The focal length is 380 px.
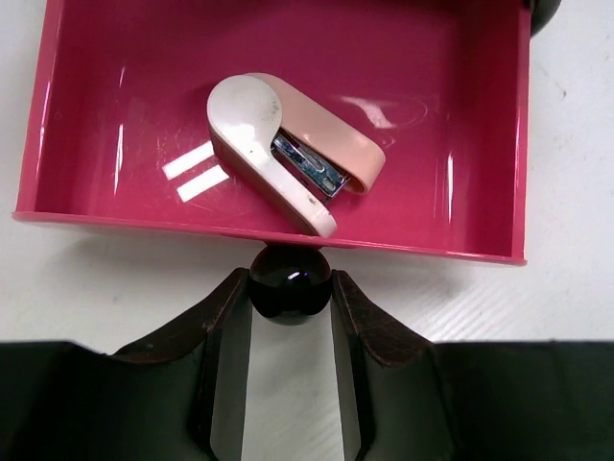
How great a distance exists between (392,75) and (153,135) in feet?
0.359

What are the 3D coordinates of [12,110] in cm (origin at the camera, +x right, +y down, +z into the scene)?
(-12.2, -5.1, 15.3)

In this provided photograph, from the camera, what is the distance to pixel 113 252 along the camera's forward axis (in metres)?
0.156

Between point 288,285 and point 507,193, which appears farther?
point 507,193

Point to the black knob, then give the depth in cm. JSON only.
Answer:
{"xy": [290, 281], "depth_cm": 11.9}

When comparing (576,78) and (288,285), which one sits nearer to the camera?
(288,285)

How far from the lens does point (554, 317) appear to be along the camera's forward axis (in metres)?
0.190

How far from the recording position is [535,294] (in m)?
0.189

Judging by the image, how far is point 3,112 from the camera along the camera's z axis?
0.500 feet

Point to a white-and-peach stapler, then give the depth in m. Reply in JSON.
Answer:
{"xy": [288, 149], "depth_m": 0.132}

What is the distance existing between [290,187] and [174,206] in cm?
5.5

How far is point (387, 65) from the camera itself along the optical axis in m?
0.173

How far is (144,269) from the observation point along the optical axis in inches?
6.22

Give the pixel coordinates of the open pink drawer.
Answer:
(278, 236)

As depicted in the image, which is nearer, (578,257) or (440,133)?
(440,133)

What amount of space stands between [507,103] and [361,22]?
0.075 metres

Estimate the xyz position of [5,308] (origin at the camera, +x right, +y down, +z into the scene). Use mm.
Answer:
(-121, 29, 148)

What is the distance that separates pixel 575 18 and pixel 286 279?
0.221 m

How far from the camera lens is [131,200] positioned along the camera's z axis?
0.149m

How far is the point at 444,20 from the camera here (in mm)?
177
